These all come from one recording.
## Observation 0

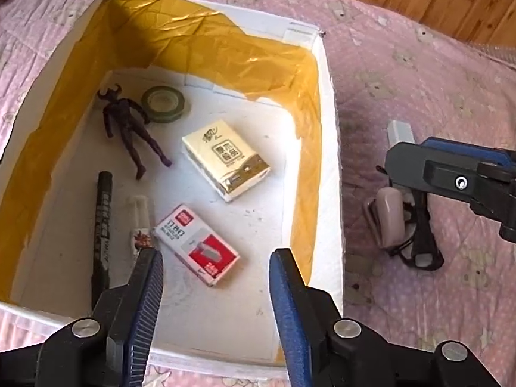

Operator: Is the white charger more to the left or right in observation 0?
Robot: right
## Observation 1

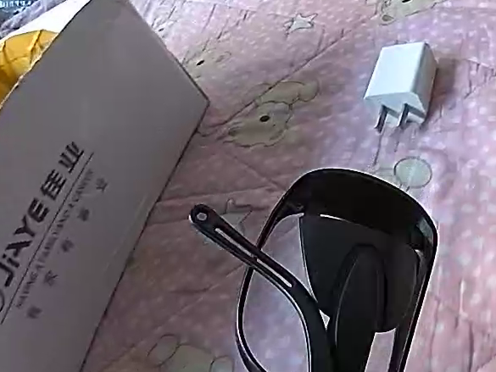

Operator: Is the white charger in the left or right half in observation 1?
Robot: right
